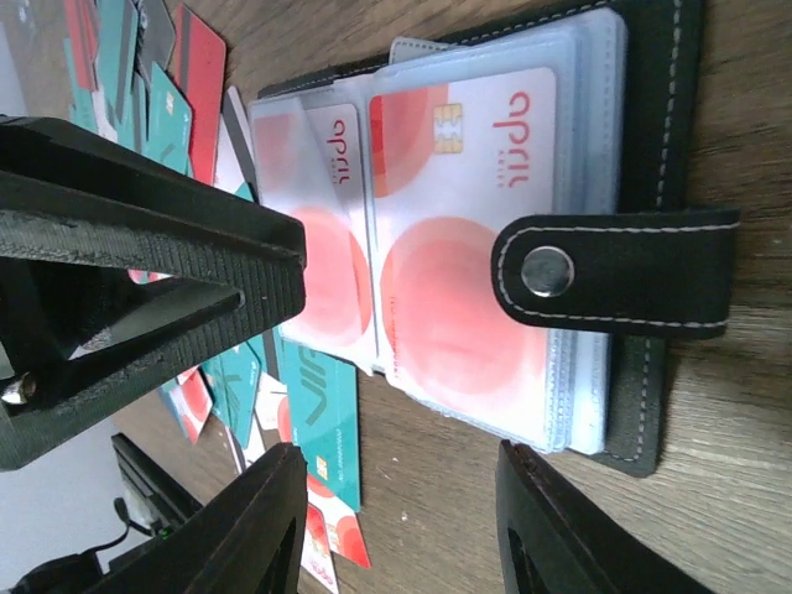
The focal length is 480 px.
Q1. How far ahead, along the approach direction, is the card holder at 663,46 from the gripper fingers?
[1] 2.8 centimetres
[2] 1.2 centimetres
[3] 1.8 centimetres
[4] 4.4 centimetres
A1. 1

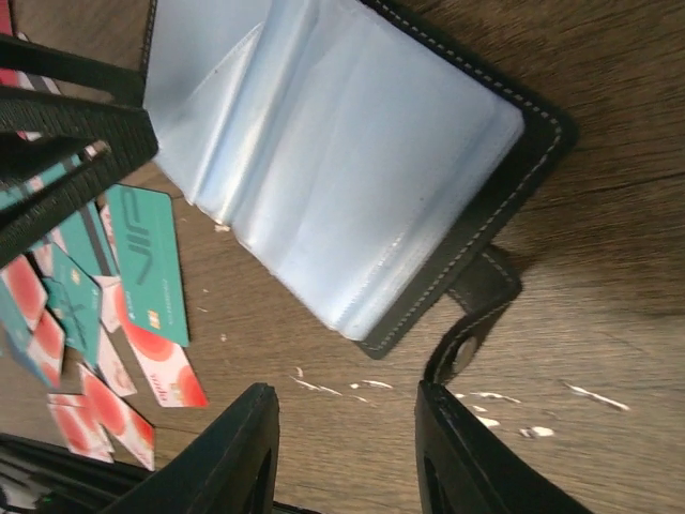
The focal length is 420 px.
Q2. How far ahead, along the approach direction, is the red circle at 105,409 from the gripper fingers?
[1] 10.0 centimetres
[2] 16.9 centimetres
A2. 2

